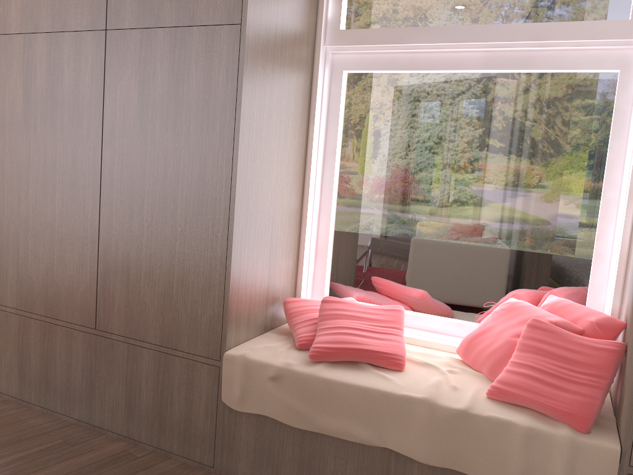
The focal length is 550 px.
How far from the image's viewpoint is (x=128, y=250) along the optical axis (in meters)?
2.38

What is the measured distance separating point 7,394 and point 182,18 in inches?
81.2

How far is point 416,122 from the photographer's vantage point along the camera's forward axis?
254cm

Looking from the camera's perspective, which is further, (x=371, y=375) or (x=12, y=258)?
(x=12, y=258)

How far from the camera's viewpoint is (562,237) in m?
2.31

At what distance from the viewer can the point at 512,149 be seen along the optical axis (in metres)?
2.37

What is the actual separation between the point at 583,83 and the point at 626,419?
4.36 ft

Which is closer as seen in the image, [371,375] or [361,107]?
[371,375]

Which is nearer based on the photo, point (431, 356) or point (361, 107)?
point (431, 356)

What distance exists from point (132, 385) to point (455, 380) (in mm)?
1388

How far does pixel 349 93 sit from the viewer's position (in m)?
2.66

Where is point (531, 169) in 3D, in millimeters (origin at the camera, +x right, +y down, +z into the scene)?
(919, -292, 2346)

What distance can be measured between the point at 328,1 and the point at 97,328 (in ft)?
6.09

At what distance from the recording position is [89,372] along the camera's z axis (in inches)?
99.5

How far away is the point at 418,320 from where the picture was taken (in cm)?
258

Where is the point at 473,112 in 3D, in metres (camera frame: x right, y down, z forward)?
(0.69, -0.55, 2.43)

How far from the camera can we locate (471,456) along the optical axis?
180 cm

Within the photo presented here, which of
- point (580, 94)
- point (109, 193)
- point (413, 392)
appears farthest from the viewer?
point (109, 193)

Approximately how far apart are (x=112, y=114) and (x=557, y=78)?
188cm

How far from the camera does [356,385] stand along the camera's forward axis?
1.97 metres

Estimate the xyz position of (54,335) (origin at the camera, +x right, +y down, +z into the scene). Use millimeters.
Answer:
(-1246, 466, 2608)

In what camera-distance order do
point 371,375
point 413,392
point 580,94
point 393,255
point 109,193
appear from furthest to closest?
point 393,255
point 109,193
point 580,94
point 371,375
point 413,392

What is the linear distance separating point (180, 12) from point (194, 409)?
63.6 inches
